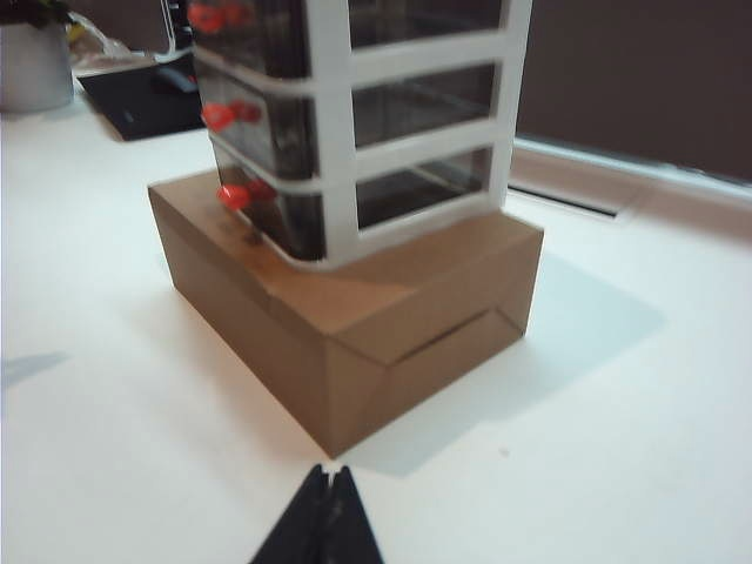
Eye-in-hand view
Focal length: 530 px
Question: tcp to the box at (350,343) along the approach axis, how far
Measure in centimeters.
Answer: 15.0 centimeters.

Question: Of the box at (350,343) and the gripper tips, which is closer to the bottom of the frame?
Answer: The gripper tips.

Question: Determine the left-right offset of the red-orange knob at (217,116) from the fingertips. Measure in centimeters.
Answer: 8.6 centimeters left.

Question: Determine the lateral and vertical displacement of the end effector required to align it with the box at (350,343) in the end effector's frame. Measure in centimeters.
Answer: 1.0 centimeters left and 8.6 centimeters down.

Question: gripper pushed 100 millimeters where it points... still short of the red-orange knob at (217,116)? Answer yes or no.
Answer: Yes.

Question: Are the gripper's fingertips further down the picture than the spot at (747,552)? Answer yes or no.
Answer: No.

